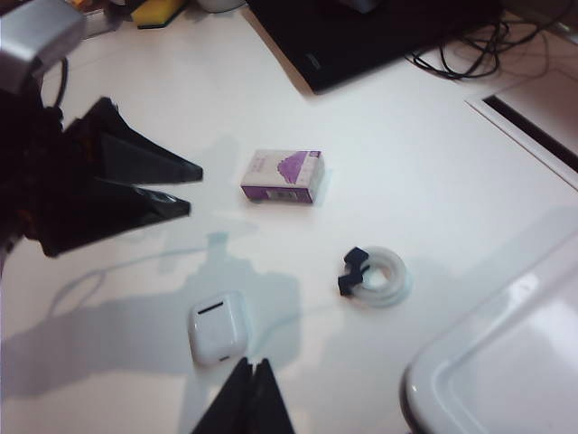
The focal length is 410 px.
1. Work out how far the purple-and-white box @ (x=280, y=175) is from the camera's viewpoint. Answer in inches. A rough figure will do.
Approximately 16 in.
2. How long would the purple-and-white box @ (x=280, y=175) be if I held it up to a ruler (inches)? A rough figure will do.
Best guess, 3 in.
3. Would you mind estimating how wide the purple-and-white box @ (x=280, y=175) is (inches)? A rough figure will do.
About 2 in across.
